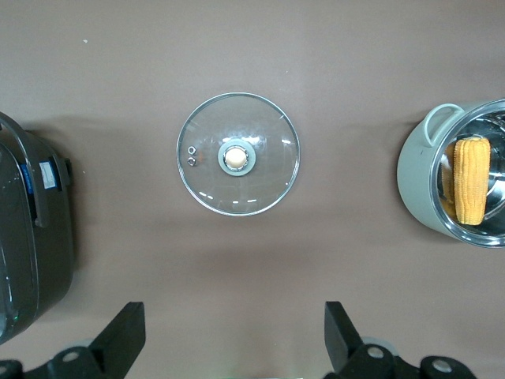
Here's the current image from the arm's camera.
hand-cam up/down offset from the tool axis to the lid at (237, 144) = Up 11.7 cm
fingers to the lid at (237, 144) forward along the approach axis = 42.1 cm
